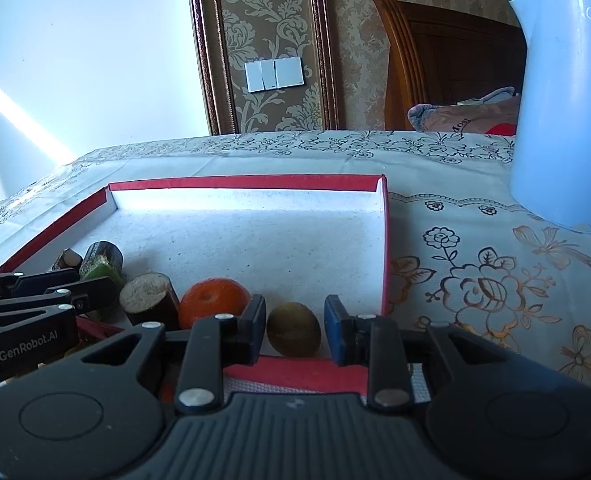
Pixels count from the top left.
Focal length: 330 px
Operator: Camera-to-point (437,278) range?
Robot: 210 mm
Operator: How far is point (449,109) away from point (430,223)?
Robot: 884 mm
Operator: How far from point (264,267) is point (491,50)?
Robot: 1552 mm
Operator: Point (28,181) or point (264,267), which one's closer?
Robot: point (264,267)
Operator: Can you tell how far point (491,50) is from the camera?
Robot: 1143 mm
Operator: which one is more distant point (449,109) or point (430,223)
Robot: point (449,109)
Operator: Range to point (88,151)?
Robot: 830 mm
